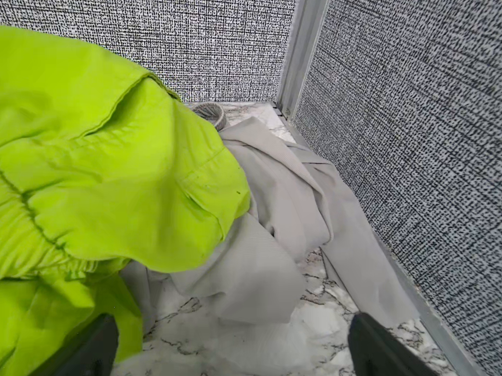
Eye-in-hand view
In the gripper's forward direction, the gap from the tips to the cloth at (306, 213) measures 11.6 cm.
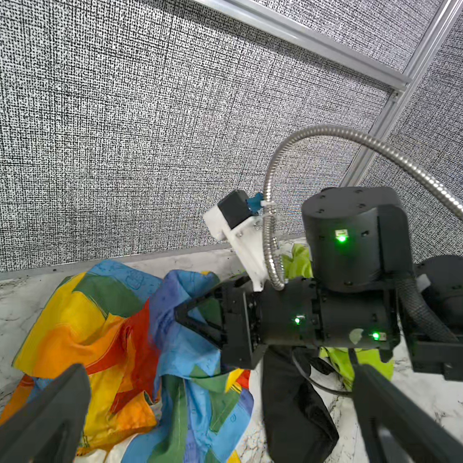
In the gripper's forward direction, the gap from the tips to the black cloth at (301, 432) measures 17.4 cm.
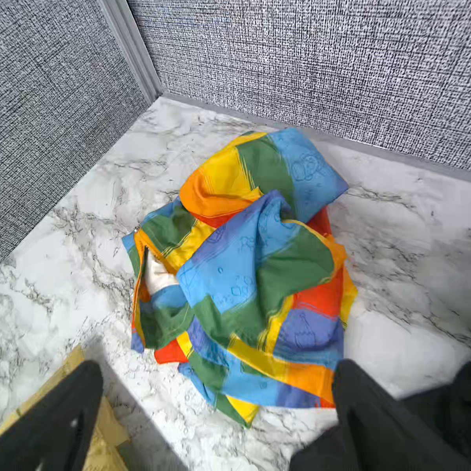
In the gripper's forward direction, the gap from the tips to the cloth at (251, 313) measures 13.6 cm.
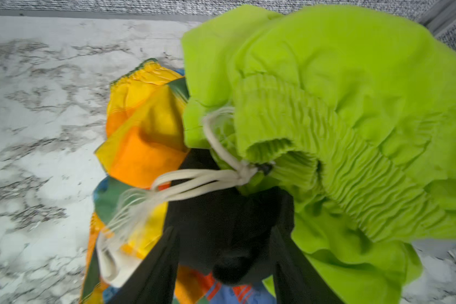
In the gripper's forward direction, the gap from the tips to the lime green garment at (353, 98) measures 5.4 cm.
